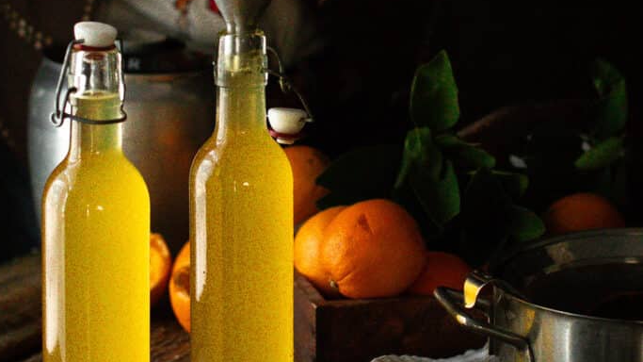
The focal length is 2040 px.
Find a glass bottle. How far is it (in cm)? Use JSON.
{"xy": [96, 272], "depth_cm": 135.9}
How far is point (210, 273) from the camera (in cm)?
141.4
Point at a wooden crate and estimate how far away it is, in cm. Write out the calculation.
Pixel: (366, 335)
Edges: (295, 340), (482, 338)
Size in pixels = √((482 − 295)² + (340 − 338)²) = 187 px
Physical size ≈ 14.3 cm
Depth = focal length × physical size ÷ size in pixels = 2040 × 14.3 ÷ 187 = 156.0 cm
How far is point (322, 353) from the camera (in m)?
1.554
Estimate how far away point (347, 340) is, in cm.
155.9
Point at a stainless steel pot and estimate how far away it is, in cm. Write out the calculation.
Pixel: (146, 126)
Edges: (28, 135), (213, 123)
Size in pixels = √((213 − 28)² + (135 − 123)²) = 185 px
Physical size ≈ 16.4 cm
Depth = focal length × physical size ÷ size in pixels = 2040 × 16.4 ÷ 185 = 180.8 cm
